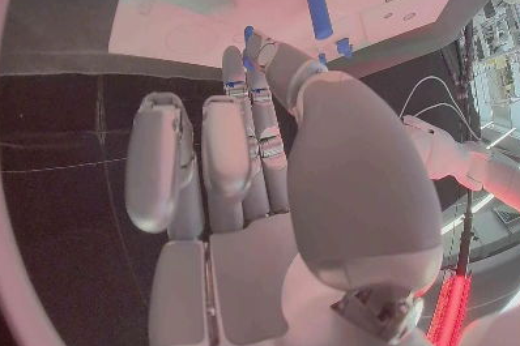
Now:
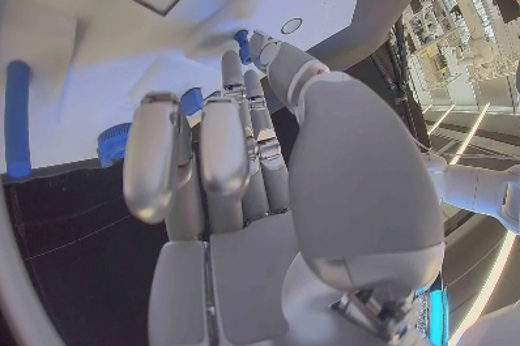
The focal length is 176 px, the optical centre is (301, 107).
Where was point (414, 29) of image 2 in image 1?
[485, 35]
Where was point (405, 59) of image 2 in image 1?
[471, 64]
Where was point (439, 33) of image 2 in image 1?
[510, 45]
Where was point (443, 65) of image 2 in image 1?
[509, 82]
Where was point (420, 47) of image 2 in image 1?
[488, 56]
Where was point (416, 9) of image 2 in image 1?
[488, 14]
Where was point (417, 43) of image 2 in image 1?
[486, 51]
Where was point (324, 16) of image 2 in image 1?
[423, 14]
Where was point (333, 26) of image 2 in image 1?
[425, 21]
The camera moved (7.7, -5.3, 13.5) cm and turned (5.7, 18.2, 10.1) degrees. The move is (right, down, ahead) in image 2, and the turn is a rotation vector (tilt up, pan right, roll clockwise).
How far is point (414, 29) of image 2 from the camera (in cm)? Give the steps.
Same point in image 1: (485, 35)
Lens distortion: too large to triangulate
Depth ≈ 257.6 cm
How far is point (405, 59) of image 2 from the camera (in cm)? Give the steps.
Same point in image 1: (471, 64)
Lens distortion: too large to triangulate
Depth ≈ 60.5 cm
